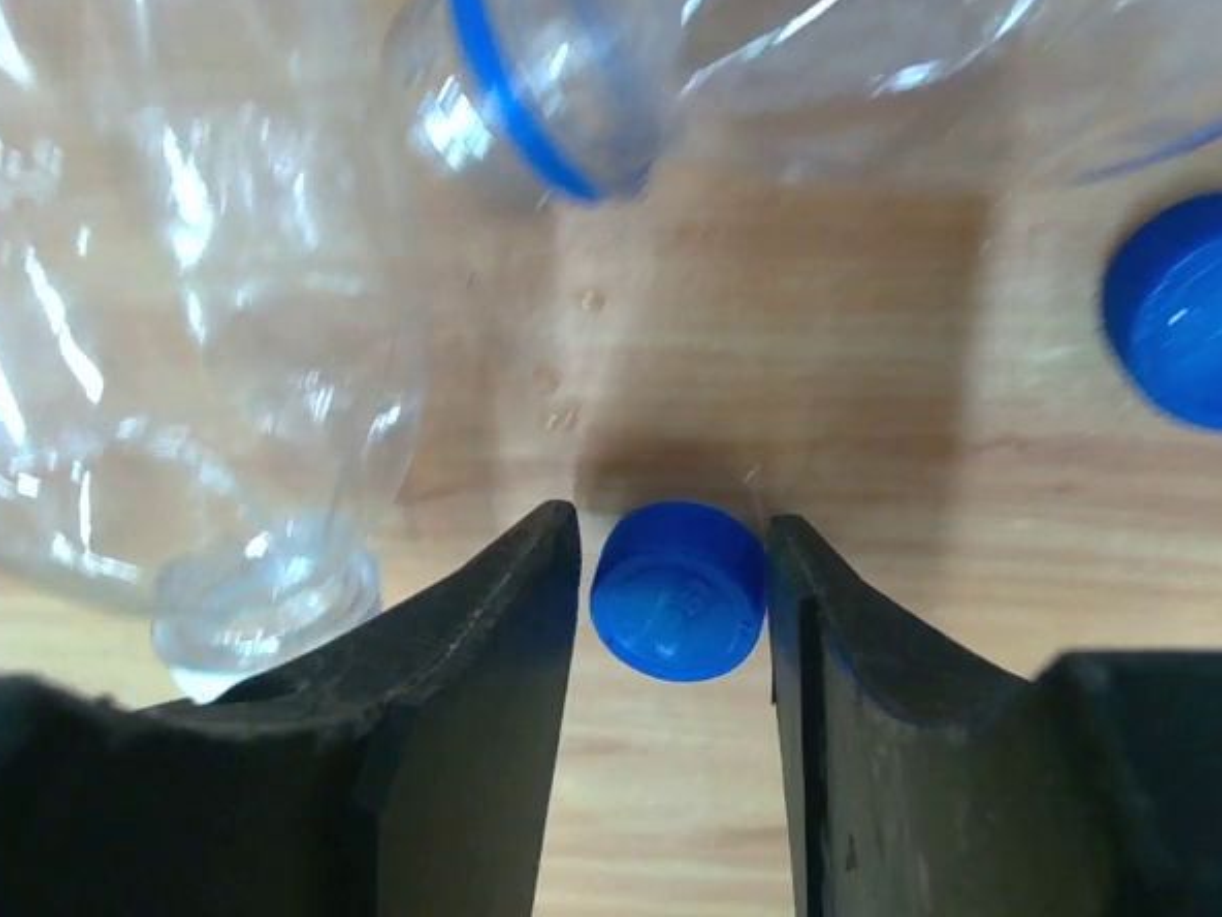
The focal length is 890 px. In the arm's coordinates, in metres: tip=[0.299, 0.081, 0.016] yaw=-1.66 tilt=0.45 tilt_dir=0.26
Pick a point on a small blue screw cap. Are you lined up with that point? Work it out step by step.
Small blue screw cap: pixel (680, 589)
Going straight down, the gripper lands at: (670, 523)
Gap right in the image: about 0.004 m
Gap up in the image: about -0.005 m
Image right, in the arm's axes = (cos(yaw), sin(yaw)) = (cos(-1.66), sin(-1.66)) = (-0.089, -0.996)
Image up, in the arm's axes = (-sin(yaw), cos(yaw)) = (0.996, -0.089)
Move = gap right * image right + gap up * image up = 0.004 * (-0.089, -0.996) + (-0.005) * (0.996, -0.089) = (-0.005, -0.004) m
Goal = tip + move = (0.299, 0.081) + (-0.005, -0.004) = (0.294, 0.077) m
Distance to move = sqrt((-0.005)^2 + (-0.004)^2) = 0.006 m
Lined up (within 0.02 m)? 0.006 < 0.02, so yes
